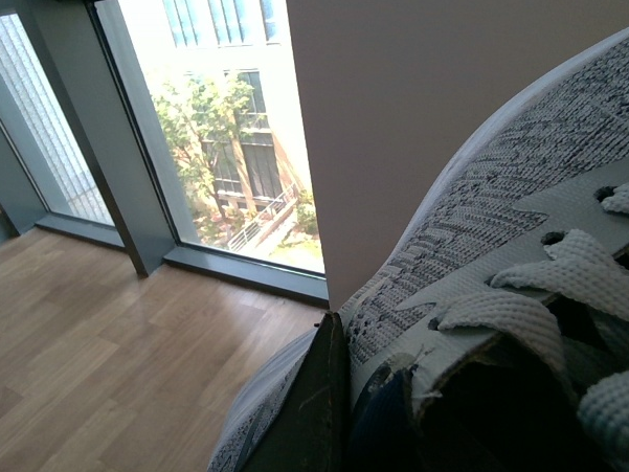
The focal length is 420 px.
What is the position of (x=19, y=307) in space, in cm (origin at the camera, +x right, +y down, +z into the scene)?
(-103.6, 25.0, 143.3)

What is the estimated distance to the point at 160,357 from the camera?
114.2 cm

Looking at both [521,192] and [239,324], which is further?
[239,324]

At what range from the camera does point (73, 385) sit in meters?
1.088

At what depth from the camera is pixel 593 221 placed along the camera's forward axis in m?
0.078

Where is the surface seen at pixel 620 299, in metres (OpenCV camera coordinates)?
(0.050, 0.010, 0.068)

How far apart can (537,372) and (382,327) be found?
29mm

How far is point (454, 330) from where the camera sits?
0.235 ft

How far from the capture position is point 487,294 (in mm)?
73

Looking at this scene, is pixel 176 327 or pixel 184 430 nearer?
pixel 184 430

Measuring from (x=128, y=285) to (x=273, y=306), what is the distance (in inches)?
22.68

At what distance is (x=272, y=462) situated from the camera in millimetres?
58

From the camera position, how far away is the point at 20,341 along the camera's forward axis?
126.9 centimetres

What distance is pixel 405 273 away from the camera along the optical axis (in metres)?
0.095

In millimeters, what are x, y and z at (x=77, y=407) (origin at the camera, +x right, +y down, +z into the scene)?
(-591, 429, 1024)

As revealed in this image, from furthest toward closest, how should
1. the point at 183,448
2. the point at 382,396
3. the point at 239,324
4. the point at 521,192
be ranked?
1. the point at 239,324
2. the point at 183,448
3. the point at 521,192
4. the point at 382,396

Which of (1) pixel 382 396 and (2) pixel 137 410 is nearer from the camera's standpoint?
(1) pixel 382 396

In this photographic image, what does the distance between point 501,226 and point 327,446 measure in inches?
2.27

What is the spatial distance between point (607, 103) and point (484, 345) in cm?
7.3

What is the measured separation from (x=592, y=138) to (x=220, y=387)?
1.058 m

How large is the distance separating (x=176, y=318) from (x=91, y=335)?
26.0cm

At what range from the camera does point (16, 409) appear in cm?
104.5

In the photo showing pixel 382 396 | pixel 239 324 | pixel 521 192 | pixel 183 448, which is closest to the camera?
pixel 382 396
